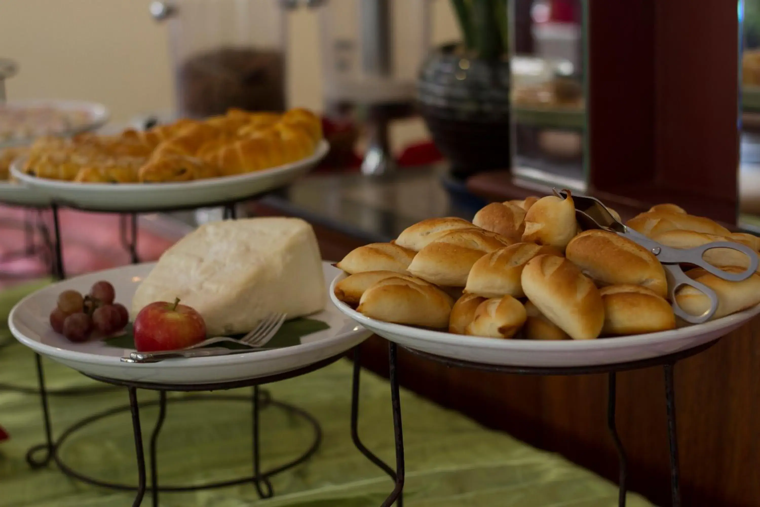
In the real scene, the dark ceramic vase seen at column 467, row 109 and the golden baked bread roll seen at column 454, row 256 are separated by 0.93m, point to point.
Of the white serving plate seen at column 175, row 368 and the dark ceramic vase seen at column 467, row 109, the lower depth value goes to the white serving plate.
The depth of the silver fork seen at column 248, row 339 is 1.51m.
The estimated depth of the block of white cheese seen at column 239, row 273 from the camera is 1.57m.
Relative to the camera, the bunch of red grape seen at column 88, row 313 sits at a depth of 1.55m.
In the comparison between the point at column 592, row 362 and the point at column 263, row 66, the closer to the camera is the point at column 592, row 362.
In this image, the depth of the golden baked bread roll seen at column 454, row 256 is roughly 1.31m.
